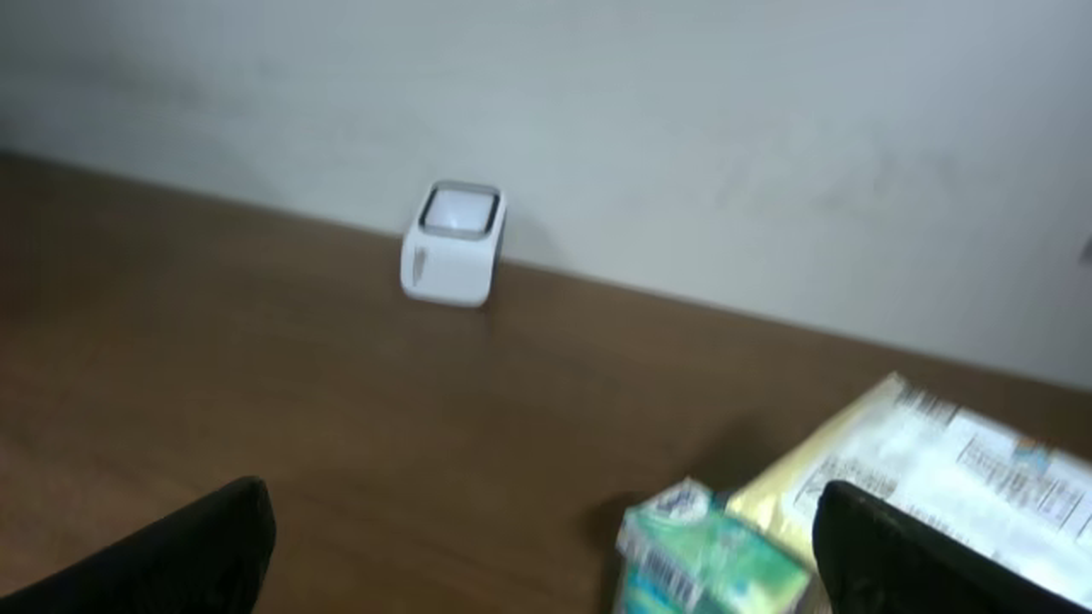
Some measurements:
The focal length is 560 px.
- width of the white barcode scanner located at (x=453, y=236)? Tell me briefly.
- I'd estimate 8.9 centimeters.
- How much distance separates the camera from the white barcode scanner located at (x=453, y=236)? Tell me briefly.
- I'd estimate 54.3 centimeters.
